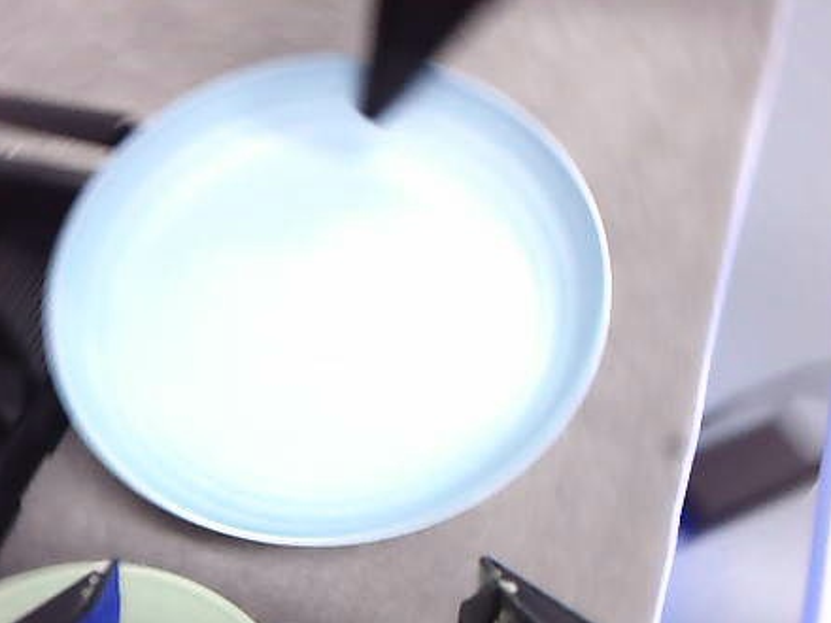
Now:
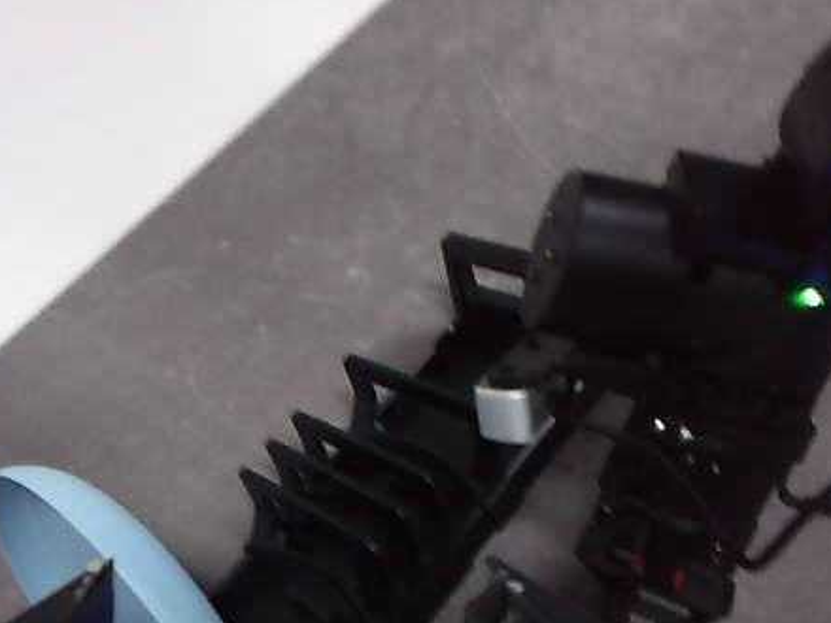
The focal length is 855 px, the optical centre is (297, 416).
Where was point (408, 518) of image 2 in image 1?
out of view
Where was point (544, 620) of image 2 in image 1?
on the gripper
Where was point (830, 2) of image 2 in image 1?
out of view
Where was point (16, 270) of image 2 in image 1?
out of view
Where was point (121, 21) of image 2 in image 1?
out of view
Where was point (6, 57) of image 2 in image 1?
out of view
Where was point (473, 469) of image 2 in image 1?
out of view
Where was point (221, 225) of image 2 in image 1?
out of view
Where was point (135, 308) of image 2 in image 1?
out of view
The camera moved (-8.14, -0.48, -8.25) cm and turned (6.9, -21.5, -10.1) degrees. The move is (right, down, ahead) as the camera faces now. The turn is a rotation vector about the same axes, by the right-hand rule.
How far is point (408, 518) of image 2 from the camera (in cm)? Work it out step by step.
In image 1: out of view, so can't triangulate
Depth by eye ≈ 42.6 cm
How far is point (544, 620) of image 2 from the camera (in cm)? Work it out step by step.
In image 1: it moves with the camera, so can't triangulate
Depth by eye ≈ 10.7 cm
